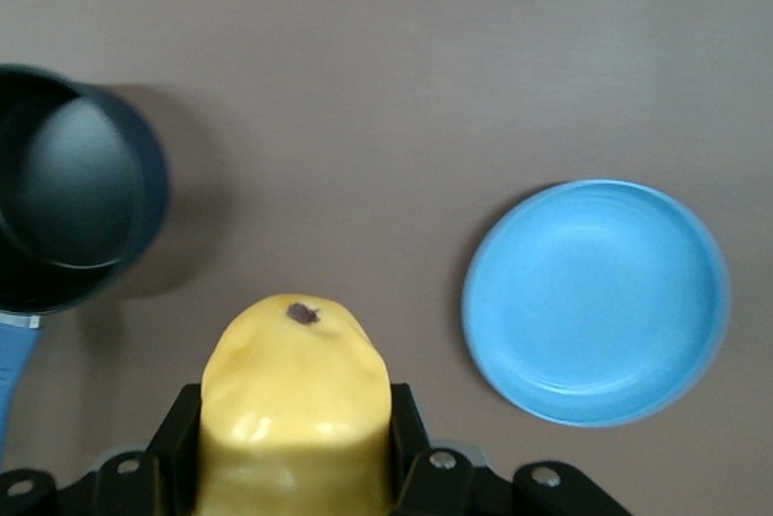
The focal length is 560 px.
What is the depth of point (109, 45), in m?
0.442
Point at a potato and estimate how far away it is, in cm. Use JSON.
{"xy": [292, 428], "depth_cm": 11.0}
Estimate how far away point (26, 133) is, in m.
0.455
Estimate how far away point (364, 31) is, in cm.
43.2
